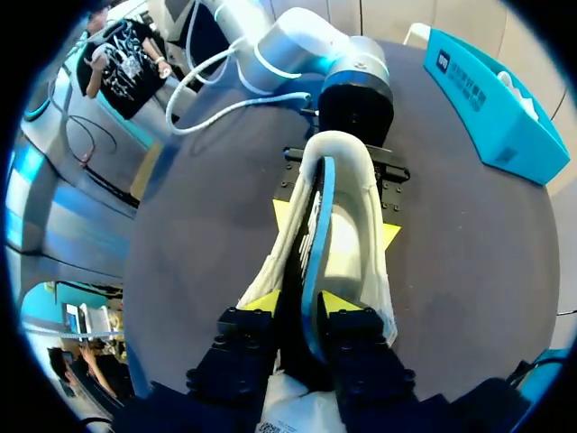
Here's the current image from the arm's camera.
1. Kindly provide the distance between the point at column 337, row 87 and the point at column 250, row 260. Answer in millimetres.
roughly 196 millimetres
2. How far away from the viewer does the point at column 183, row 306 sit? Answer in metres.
roughly 0.20 metres
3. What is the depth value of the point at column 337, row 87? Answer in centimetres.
roughly 12 centimetres
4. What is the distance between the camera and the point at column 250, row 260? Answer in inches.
roughly 8 inches
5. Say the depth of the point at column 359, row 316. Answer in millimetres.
roughly 80 millimetres
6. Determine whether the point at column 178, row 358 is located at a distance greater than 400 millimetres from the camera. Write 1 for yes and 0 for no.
0
